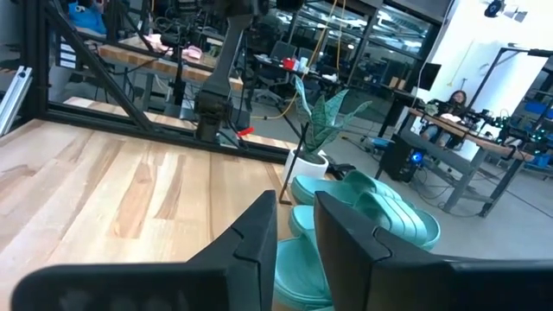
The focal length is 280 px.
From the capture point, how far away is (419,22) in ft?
16.49

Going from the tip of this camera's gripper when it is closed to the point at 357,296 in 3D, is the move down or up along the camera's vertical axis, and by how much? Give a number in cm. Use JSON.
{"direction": "down", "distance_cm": 1.8}

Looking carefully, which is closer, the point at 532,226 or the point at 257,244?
the point at 257,244

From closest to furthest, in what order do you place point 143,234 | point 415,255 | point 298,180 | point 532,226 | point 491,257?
1. point 415,255
2. point 143,234
3. point 298,180
4. point 491,257
5. point 532,226

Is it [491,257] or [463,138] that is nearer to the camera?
[491,257]

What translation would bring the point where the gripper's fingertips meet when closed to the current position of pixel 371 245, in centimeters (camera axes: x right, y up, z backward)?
(1.2, -0.4, 4.2)

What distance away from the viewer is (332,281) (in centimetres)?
8.9

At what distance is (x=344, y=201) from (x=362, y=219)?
42.7cm

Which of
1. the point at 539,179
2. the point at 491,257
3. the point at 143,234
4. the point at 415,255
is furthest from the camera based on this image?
the point at 539,179

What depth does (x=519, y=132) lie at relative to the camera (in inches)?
112.76

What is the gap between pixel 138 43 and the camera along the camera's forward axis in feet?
5.46

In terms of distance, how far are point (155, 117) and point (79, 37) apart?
10.15 inches

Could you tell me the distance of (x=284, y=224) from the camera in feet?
1.70

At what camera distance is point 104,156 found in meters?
0.54

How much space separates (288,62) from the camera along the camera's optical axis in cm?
421.2

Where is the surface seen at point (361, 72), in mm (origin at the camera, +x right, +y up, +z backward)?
(1576, 1454, -5132)

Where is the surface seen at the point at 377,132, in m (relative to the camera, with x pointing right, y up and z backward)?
(1.775, 0.351, -4.903)

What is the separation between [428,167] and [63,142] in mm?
3639

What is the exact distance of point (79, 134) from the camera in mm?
586

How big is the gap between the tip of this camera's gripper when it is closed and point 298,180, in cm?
40.0

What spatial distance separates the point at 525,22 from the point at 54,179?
20.512 feet

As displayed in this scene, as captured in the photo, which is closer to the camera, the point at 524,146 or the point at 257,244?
the point at 257,244

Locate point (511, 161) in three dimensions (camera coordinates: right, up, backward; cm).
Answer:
(258.3, -9.2, -305.7)

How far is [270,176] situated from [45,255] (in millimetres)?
439

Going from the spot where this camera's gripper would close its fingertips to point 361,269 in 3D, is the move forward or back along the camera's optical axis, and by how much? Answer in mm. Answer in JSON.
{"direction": "back", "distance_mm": 41}

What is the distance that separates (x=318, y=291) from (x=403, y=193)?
10.027 ft

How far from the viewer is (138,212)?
42.9cm
